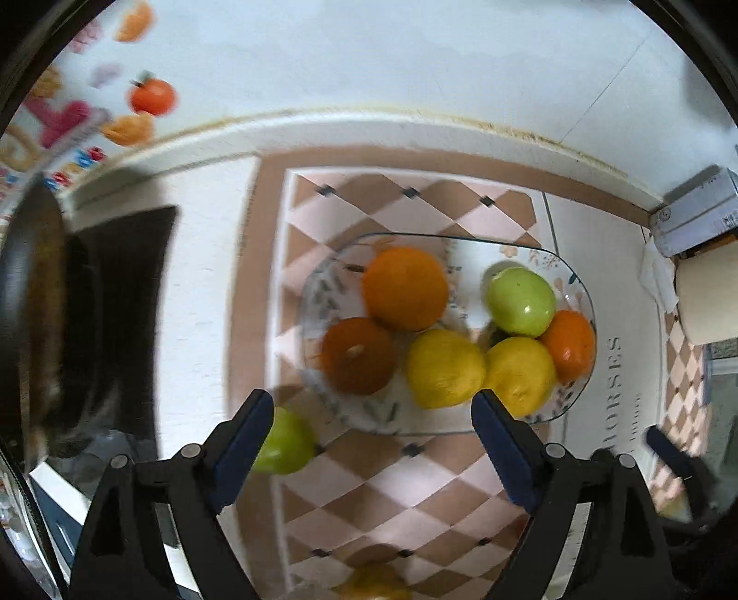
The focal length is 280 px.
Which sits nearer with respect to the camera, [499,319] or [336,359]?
[336,359]

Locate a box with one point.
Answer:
[701, 213]

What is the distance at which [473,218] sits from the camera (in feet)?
0.83

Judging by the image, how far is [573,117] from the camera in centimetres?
18.2

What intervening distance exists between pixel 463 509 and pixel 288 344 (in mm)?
222

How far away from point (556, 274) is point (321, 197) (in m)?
0.24

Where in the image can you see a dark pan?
(32, 296)

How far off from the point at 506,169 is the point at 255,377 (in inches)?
13.20

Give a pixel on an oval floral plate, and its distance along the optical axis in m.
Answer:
[575, 284], 0.219 m

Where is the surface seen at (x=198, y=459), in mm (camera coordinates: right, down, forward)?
(-51, 43, 64)

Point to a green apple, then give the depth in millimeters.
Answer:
[521,301], 187 millimeters

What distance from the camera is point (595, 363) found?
0.769 feet

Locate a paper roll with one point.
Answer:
(708, 296)

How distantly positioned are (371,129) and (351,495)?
34.1cm

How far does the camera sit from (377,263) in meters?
0.19

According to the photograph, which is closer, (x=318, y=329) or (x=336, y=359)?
(x=336, y=359)

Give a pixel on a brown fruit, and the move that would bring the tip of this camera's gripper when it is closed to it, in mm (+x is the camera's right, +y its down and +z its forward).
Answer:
[358,356], offset (-7, -10, 36)

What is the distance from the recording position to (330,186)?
0.25m

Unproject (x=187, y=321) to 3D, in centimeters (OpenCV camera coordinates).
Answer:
(-17.4, 0.8, 22.7)

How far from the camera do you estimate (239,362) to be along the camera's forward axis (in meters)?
0.22

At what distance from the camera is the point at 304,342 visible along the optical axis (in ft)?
0.66

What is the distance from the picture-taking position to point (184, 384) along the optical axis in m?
0.22
